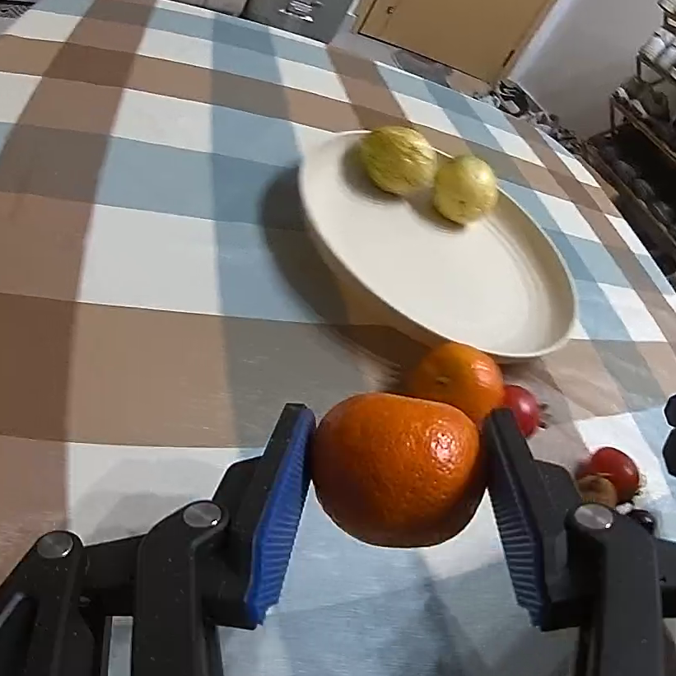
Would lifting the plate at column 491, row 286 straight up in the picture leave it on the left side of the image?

no

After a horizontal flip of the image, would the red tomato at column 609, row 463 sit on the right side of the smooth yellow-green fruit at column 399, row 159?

no

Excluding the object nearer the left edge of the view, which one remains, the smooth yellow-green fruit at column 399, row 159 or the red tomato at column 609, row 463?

the red tomato

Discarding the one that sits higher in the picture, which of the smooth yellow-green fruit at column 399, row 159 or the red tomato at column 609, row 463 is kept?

the red tomato

